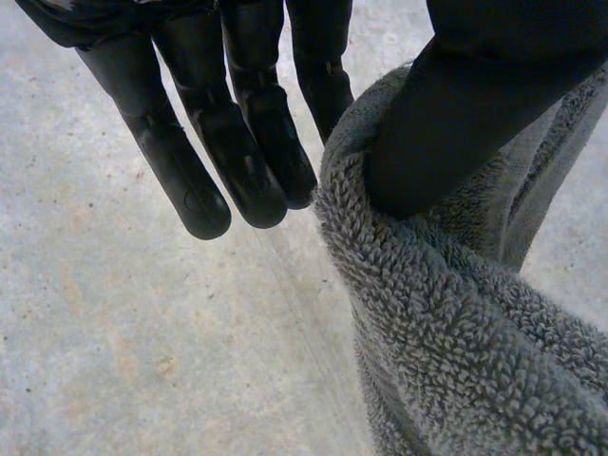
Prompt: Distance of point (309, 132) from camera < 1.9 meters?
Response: yep

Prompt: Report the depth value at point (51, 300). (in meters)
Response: 0.632 meters

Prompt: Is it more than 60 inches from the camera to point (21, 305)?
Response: nope

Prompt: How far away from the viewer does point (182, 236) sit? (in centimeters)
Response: 71.6 centimeters

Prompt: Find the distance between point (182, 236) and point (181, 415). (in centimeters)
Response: 31.5 centimeters

